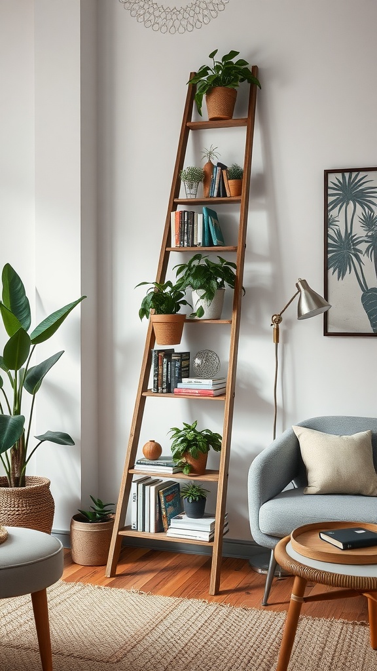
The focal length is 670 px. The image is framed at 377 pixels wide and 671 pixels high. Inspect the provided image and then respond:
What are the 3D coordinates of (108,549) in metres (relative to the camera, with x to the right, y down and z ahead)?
(-0.40, 1.08, 3.39)

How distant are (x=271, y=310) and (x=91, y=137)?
1394 millimetres

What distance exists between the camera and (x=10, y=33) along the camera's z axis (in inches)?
153

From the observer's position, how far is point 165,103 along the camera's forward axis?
3631mm

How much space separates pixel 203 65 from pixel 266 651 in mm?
2778

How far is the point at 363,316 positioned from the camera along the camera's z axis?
327cm

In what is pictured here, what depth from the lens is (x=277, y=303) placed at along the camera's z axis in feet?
11.2

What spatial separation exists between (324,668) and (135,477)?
152cm

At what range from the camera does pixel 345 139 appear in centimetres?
330

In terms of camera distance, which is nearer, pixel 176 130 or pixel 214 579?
pixel 214 579

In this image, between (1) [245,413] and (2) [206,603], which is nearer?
(2) [206,603]

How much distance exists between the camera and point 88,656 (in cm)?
238

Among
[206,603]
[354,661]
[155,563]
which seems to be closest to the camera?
[354,661]

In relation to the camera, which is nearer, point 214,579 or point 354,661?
point 354,661

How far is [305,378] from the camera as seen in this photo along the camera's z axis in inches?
133

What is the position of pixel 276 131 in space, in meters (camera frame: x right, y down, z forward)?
(0.45, -1.04, 3.42)

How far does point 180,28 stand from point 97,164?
2.77 ft

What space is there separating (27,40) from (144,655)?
3.29 metres

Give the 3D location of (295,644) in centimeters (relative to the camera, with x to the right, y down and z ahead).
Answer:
(39, 113, 247)

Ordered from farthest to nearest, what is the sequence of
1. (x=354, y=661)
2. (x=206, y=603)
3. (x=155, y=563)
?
(x=155, y=563)
(x=206, y=603)
(x=354, y=661)

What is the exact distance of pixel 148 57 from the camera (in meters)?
3.65

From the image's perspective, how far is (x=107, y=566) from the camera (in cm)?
326

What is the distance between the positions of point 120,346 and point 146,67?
60.3 inches
